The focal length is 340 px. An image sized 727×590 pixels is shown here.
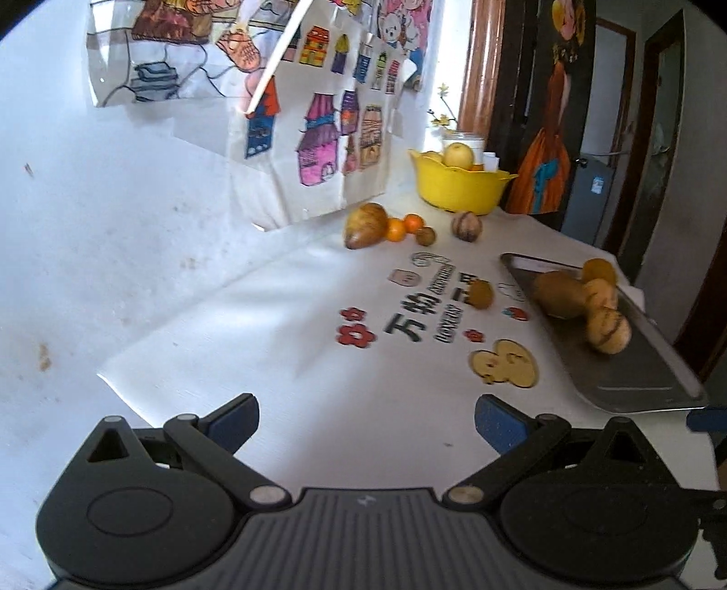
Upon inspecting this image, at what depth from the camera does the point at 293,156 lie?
332 mm

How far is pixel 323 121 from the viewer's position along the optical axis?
0.352 m

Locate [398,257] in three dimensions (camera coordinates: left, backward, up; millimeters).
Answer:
(-42, -408, 46)

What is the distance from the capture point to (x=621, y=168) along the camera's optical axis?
1.790 metres

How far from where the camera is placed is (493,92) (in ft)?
1.990

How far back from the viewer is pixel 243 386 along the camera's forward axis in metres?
0.201

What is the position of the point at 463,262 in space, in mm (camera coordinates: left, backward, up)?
(-128, -422, 42)

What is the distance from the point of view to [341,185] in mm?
424

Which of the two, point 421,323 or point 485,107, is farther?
point 485,107

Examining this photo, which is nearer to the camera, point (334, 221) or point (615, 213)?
point (334, 221)

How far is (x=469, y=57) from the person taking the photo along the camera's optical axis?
58.6cm

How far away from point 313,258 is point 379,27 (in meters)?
0.356

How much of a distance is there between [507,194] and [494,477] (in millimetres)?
1081

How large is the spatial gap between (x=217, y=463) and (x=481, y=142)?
2.126 ft

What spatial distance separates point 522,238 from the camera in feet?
1.849

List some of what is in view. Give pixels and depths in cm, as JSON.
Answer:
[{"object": "small brown fruit", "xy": [481, 294], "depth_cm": 31.8}, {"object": "grey metal tray", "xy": [638, 381], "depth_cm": 23.9}, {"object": "wall", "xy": [174, 204], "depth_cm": 22.4}, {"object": "large brown fruit", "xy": [366, 219], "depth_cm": 40.0}, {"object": "yellow bowl", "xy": [460, 185], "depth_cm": 56.1}, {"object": "striped fruit", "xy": [466, 226], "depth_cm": 48.5}]

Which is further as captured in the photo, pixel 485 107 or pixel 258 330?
pixel 485 107

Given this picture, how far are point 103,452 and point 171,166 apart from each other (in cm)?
21.5
